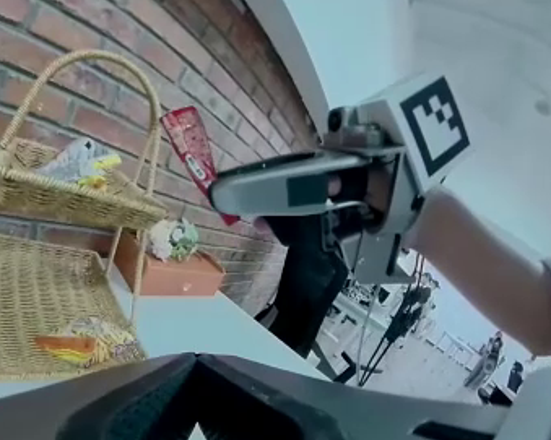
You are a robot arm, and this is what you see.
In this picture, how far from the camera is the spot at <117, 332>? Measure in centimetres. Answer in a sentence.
The estimated depth of the spot at <117, 332> from the camera is 21.0 centimeters.

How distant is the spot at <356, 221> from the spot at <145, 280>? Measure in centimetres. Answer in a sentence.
As the crow flies, the spot at <145, 280> to the spot at <356, 221> is 38.8 centimeters.

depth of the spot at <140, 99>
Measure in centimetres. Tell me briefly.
The depth of the spot at <140, 99> is 39.6 centimeters.

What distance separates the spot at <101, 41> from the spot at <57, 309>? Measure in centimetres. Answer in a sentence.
As the crow flies, the spot at <101, 41> to the spot at <57, 309> is 43.4 centimeters.

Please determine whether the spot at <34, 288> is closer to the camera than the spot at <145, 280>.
yes

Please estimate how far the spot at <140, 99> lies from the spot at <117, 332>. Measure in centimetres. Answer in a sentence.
In the real scene, the spot at <140, 99> and the spot at <117, 332> are separated by 41.7 centimeters, point to point.

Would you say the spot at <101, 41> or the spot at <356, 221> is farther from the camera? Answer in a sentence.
As for the spot at <101, 41> and the spot at <356, 221>, the farther away is the spot at <101, 41>.

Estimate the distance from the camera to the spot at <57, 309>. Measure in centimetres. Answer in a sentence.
The distance between the lens and the spot at <57, 309> is 22.5 centimeters.

